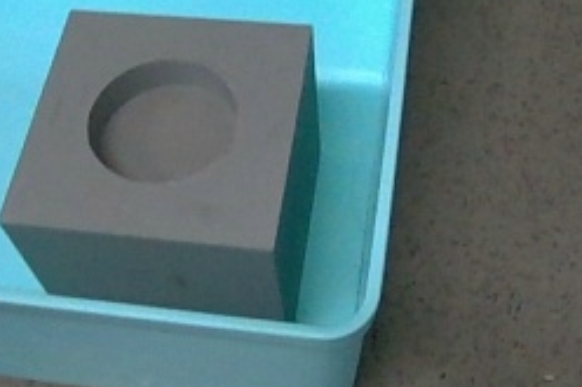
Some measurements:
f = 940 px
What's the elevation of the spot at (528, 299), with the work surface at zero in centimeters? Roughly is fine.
0
